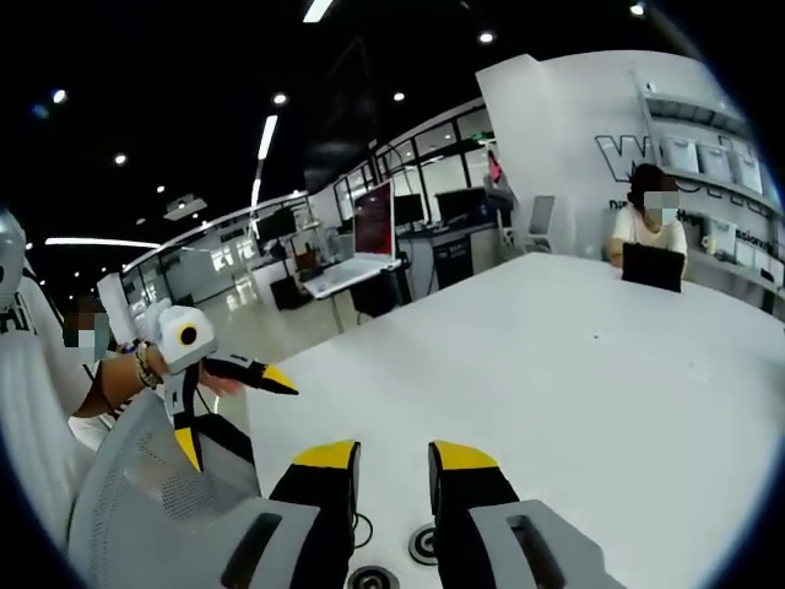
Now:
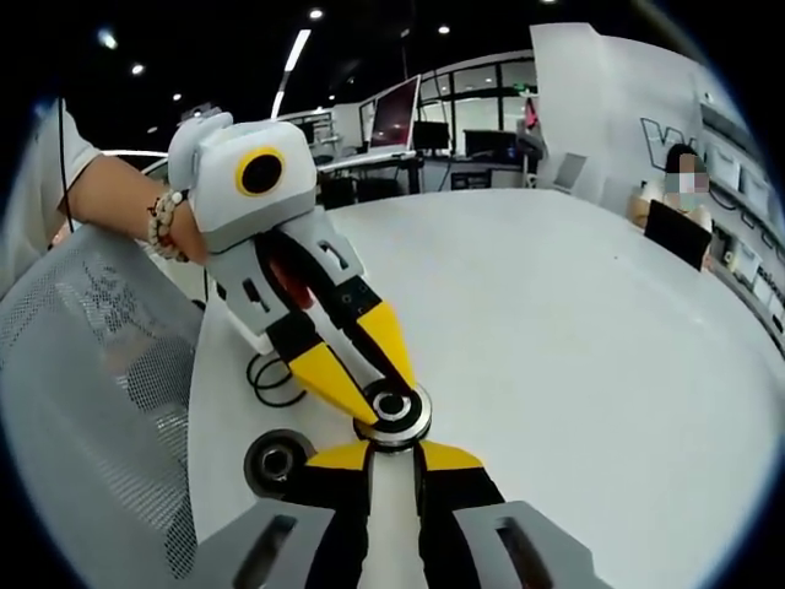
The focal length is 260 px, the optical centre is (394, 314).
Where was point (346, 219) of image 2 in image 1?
[352, 350]
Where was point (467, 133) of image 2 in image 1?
[439, 197]
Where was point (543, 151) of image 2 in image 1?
[513, 201]
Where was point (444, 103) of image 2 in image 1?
[411, 168]
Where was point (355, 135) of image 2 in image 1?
[333, 216]
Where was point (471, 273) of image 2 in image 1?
[472, 408]
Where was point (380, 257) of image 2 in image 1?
[395, 403]
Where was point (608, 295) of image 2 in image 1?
[590, 390]
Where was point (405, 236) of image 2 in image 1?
[410, 371]
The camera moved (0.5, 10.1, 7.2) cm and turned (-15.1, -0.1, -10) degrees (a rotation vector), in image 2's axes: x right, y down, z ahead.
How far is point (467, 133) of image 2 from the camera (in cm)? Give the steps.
Match in image 1: (439, 197)
Lens distortion: too large to triangulate
Estimated depth ≈ 278.4 cm
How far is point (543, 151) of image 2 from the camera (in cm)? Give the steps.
Match in image 1: (513, 201)
Lens distortion: too large to triangulate
Estimated depth ≈ 172.5 cm
